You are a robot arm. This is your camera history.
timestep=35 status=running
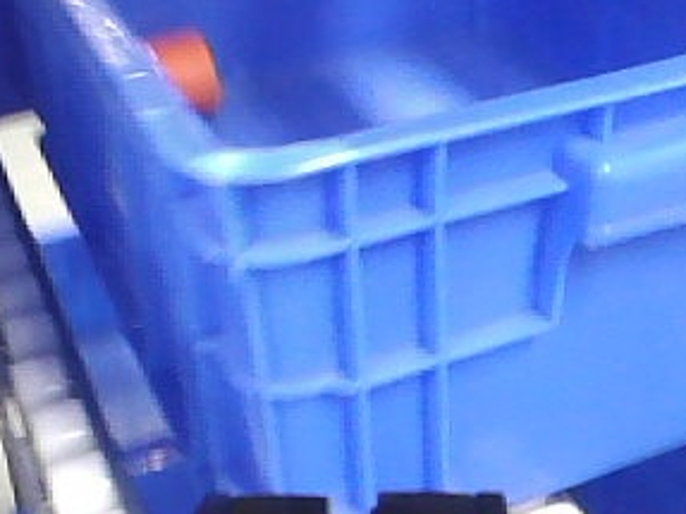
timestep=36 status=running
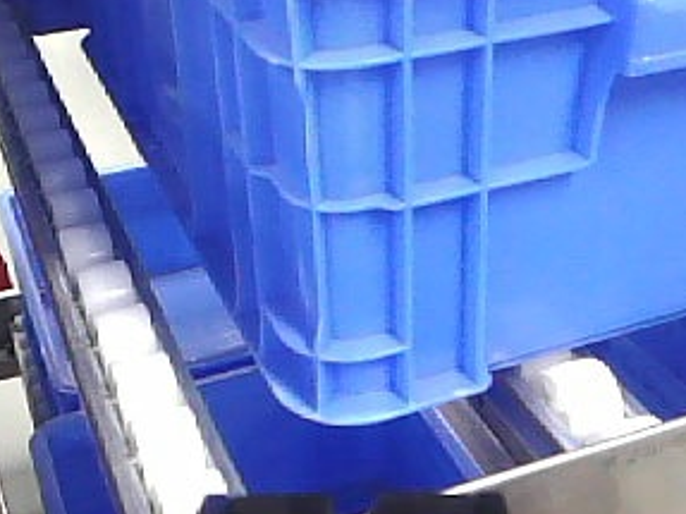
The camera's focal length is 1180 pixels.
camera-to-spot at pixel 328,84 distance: 33.4 centimetres
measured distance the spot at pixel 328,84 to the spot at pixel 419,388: 12.0 centimetres
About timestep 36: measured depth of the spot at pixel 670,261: 42.6 centimetres
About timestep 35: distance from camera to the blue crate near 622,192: 33.0 centimetres
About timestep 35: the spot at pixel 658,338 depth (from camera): 39.6 centimetres
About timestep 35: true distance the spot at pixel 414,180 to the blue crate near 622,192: 6.0 centimetres
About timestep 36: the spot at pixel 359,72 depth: 33.5 centimetres
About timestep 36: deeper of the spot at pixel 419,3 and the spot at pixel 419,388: the spot at pixel 419,388
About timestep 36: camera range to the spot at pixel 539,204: 38.6 centimetres
